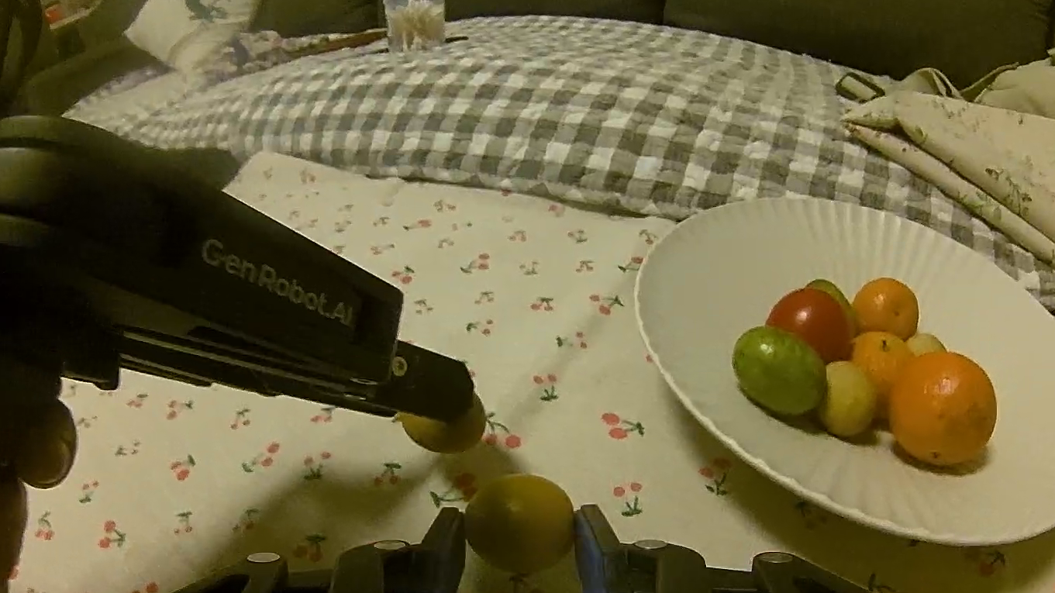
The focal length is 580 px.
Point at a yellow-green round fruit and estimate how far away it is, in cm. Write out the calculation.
Pixel: (518, 522)
Edges: (519, 474), (519, 573)
Span in the image = 573 - 474 = 99 px
Actual span: about 2.4 cm
Depth = focal length * actual span / span in the image = 580 * 2.4 / 99 = 14.1 cm
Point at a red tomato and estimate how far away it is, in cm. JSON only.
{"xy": [811, 315], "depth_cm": 19.9}
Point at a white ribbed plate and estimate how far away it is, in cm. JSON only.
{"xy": [712, 280], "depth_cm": 24.4}
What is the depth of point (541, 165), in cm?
36.2
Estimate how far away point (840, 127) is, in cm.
32.6
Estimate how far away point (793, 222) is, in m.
0.27
